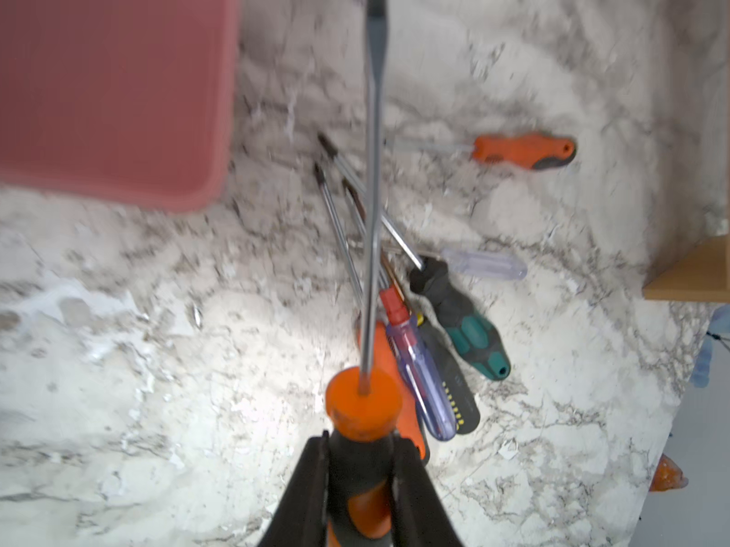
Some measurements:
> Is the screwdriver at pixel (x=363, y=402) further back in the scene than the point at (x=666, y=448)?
no
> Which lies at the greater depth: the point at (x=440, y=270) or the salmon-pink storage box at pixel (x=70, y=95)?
the point at (x=440, y=270)
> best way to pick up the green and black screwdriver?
Grip it across the middle of its handle and lift it straight up so it doesn't drag the tools next to it.
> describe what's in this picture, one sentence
A dark gripper holds an orange and black screwdriver above a marbled surface where several other screwdrivers lie, with a pink bin at the upper left and a tan box-like object at the right edge.
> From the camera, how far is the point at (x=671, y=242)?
14.2 inches
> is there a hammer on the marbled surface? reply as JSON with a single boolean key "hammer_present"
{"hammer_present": false}
